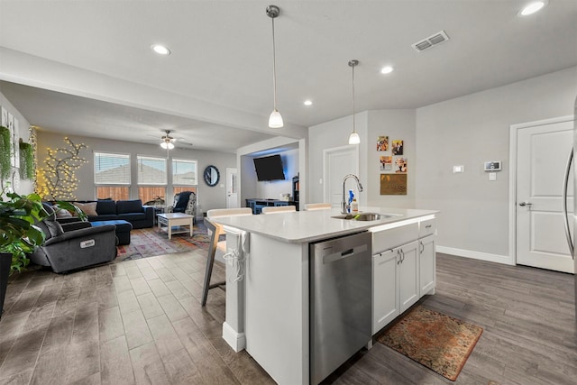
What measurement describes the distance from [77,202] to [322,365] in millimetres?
7056

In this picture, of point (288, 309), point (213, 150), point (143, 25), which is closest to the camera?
point (288, 309)

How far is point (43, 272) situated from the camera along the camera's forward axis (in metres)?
3.15

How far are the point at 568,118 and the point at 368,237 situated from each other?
3.41 m

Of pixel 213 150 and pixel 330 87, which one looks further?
pixel 213 150

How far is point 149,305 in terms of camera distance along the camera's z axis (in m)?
2.26

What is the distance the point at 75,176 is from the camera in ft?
21.3

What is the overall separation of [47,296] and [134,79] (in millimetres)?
2686

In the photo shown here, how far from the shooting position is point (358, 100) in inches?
153

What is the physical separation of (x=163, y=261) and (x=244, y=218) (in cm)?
248

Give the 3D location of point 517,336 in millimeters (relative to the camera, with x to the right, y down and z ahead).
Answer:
(1685, 1064, 1750)

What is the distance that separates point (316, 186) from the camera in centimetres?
538

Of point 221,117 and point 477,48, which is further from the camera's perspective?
point 221,117

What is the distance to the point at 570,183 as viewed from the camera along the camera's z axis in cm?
288

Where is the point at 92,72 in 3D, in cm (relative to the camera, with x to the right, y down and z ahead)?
(-240, -147, 290)

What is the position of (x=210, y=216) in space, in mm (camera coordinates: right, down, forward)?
(-757, 236, 2303)

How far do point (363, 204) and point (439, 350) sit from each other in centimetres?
293

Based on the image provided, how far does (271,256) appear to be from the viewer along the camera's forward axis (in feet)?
4.50

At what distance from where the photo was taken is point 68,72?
9.07 ft

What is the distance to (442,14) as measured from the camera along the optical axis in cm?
199

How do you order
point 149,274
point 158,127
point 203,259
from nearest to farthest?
point 149,274 < point 203,259 < point 158,127

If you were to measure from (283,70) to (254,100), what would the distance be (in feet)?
3.55

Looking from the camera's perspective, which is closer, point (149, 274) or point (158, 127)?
point (149, 274)
